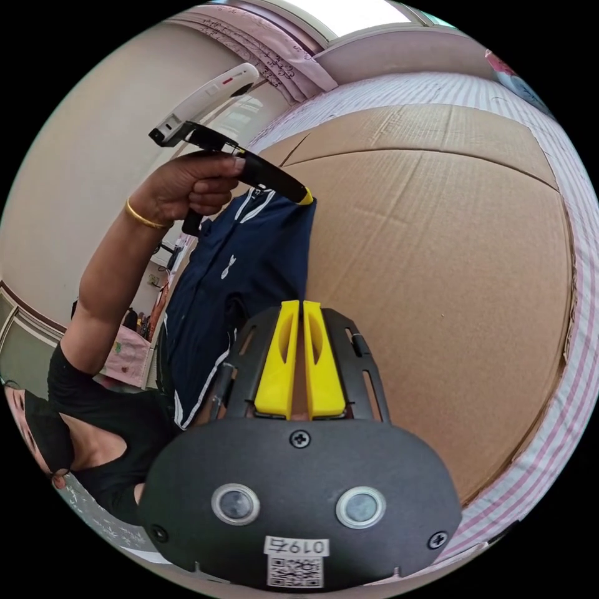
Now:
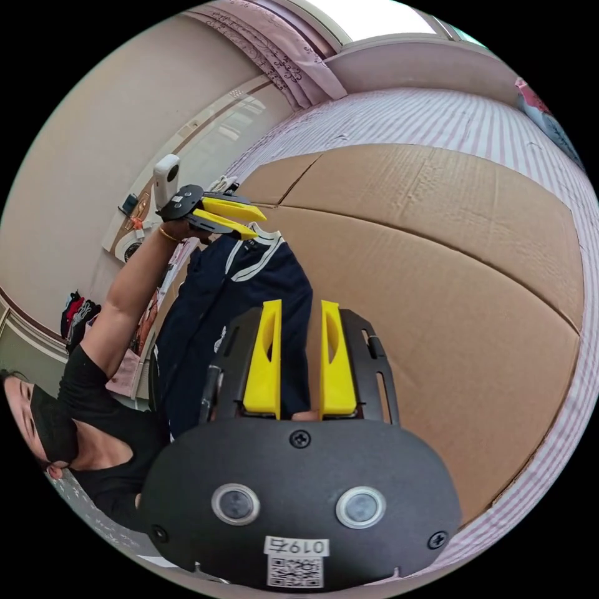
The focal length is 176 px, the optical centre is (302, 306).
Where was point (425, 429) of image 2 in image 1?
[428, 254]
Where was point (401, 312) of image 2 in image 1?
[380, 186]
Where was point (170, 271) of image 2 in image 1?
[180, 252]
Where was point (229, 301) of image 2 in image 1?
[237, 236]
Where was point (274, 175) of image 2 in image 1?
[275, 151]
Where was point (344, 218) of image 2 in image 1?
[332, 155]
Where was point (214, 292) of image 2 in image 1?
[224, 238]
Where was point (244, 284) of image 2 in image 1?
[252, 219]
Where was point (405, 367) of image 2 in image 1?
[390, 214]
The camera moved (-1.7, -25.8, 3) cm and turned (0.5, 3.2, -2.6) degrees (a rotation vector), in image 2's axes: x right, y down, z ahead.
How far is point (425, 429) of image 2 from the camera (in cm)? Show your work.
In image 1: (428, 254)
Lens distortion: too large to triangulate
Depth by eye ≈ 19.3 cm
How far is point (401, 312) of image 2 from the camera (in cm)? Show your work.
In image 1: (380, 186)
Lens distortion: too large to triangulate
Depth by eye ≈ 28.9 cm
